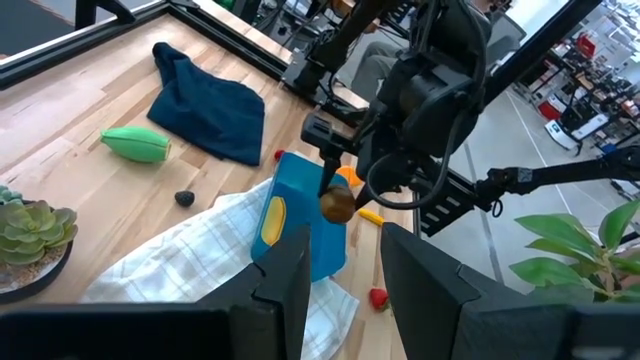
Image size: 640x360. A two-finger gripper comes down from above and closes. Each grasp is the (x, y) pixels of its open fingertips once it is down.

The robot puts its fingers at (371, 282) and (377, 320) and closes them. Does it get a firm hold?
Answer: Yes

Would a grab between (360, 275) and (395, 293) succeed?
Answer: No

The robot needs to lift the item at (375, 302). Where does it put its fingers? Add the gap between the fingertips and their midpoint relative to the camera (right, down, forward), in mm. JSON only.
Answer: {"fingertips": [[364, 311], [383, 293]], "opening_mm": 60, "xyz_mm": [88, 201, 544]}

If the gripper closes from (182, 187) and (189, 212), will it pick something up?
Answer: Yes

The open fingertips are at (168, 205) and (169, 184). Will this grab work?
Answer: No

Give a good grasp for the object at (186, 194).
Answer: [[179, 188], [190, 210]]

